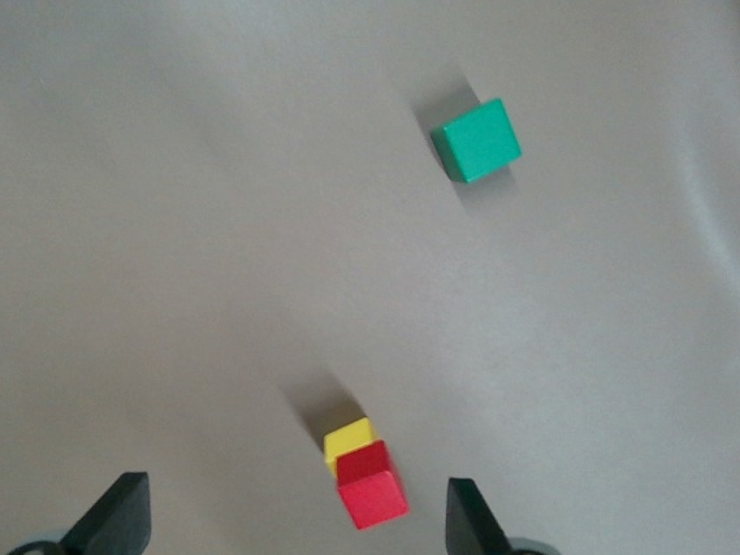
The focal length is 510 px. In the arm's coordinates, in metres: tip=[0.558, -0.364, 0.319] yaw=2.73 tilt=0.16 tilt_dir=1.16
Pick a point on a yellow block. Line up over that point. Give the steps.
Yellow block: at (359, 434)
Going straight down, the gripper lands at: (318, 299)
Offset right in the image ≈ 0.036 m
Offset up in the image ≈ -0.134 m
Image right, in the arm's axes = (cos(yaw), sin(yaw)) = (cos(2.73), sin(2.73)) = (-0.916, 0.400)
Image up, in the arm's axes = (-sin(yaw), cos(yaw)) = (-0.400, -0.916)
Move = offset right * image right + offset up * image up = 0.036 * (-0.916, 0.400) + (-0.134) * (-0.400, -0.916) = (0.021, 0.137) m
New position = tip + move = (0.558, -0.364) + (0.021, 0.137) = (0.579, -0.227) m
Length of the move = sqrt(0.021^2 + 0.137^2) = 0.139 m
Lined up before the move (within 0.02 m)? 0.139 >= 0.02, so no
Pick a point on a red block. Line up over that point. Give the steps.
Red block: at (371, 490)
Going straight down, the gripper lands at: (318, 299)
Offset right in the image ≈ 0.042 m
Offset up in the image ≈ -0.150 m
Image right, in the arm's axes = (cos(yaw), sin(yaw)) = (cos(2.73), sin(2.73)) = (-0.916, 0.400)
Image up, in the arm's axes = (-sin(yaw), cos(yaw)) = (-0.400, -0.916)
Move = offset right * image right + offset up * image up = 0.042 * (-0.916, 0.400) + (-0.150) * (-0.400, -0.916) = (0.022, 0.154) m
New position = tip + move = (0.558, -0.364) + (0.022, 0.154) = (0.580, -0.210) m
Length of the move = sqrt(0.022^2 + 0.154^2) = 0.156 m
Lined up before the move (within 0.02 m)? 0.156 >= 0.02, so no
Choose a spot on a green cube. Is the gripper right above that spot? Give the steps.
Green cube: at (475, 143)
Going straight down, the gripper lands at: (318, 299)
Offset right in the image ≈ 0.130 m
Offset up in the image ≈ 0.135 m
Image right, in the arm's axes = (cos(yaw), sin(yaw)) = (cos(2.73), sin(2.73)) = (-0.916, 0.400)
Image up, in the arm's axes = (-sin(yaw), cos(yaw)) = (-0.400, -0.916)
Move = offset right * image right + offset up * image up = 0.130 * (-0.916, 0.400) + 0.135 * (-0.400, -0.916) = (-0.173, -0.072) m
New position = tip + move = (0.558, -0.364) + (-0.173, -0.072) = (0.385, -0.436) m
Length of the move = sqrt((-0.173)^2 + (-0.072)^2) = 0.187 m
Lined up (within 0.02 m)? 0.187 >= 0.02, so no
